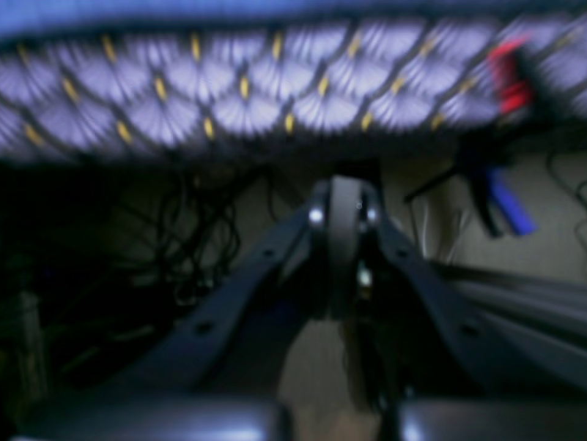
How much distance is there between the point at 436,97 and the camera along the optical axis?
165 mm

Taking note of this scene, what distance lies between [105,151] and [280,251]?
129mm

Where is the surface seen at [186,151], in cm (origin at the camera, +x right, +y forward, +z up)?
(-5.3, 17.5, 3.4)

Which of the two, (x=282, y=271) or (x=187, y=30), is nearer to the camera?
(x=282, y=271)

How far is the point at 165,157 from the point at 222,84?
0.155 ft

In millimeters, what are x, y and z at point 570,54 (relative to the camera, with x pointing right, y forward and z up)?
(149, 160, 89)

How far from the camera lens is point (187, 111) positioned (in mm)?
171

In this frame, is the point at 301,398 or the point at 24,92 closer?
the point at 24,92

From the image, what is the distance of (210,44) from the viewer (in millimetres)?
174

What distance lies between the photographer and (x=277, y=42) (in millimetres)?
174

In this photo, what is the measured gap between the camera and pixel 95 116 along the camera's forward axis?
17.4 centimetres

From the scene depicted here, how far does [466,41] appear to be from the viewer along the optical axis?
0.540 feet

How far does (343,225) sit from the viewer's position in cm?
10.2

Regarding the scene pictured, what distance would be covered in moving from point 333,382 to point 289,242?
0.84 metres

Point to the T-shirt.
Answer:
[122,15]

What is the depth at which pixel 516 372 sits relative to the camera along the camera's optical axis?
0.05 meters

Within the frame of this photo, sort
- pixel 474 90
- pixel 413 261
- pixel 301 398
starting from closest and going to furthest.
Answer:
pixel 413 261
pixel 474 90
pixel 301 398
